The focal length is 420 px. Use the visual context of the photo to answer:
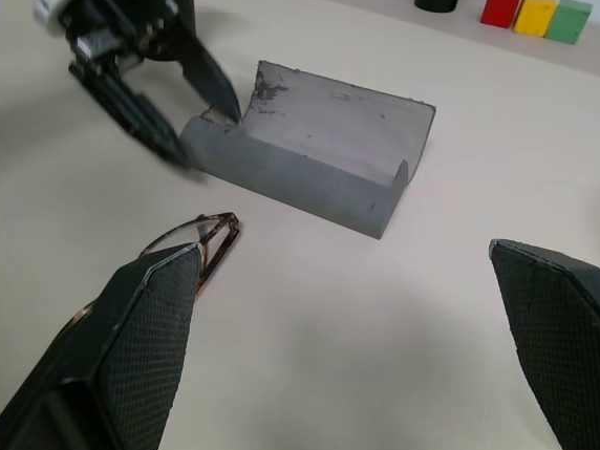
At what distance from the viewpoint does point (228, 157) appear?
280mm

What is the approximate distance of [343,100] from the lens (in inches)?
12.40

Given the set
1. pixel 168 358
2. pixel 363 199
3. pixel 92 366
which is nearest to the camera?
pixel 92 366

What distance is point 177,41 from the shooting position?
294mm

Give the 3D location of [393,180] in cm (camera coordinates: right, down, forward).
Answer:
(6.2, -2.9, 27.3)

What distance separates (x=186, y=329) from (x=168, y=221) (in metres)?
0.191

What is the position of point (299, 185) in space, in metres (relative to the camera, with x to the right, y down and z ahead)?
(0.000, -0.026, 0.268)

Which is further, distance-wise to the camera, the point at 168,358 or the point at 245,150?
the point at 245,150

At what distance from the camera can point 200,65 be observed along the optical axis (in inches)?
11.94

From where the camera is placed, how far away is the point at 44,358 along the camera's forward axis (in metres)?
0.060

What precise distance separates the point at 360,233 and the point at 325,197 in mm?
33

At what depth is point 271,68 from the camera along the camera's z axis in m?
0.326

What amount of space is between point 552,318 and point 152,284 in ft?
0.240

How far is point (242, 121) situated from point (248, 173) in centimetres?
7.9

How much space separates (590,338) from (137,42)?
10.98 inches

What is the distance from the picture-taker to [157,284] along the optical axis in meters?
0.076

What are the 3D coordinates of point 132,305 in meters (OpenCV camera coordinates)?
(-0.027, 0.013, 0.066)

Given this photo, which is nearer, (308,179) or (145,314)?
(145,314)

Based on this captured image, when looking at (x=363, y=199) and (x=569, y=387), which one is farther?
(x=363, y=199)

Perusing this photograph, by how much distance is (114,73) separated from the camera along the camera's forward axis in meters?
0.255

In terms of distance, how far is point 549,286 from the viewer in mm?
76

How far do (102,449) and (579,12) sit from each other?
0.663 m

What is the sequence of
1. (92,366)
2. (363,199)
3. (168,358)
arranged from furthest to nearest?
1. (363,199)
2. (168,358)
3. (92,366)
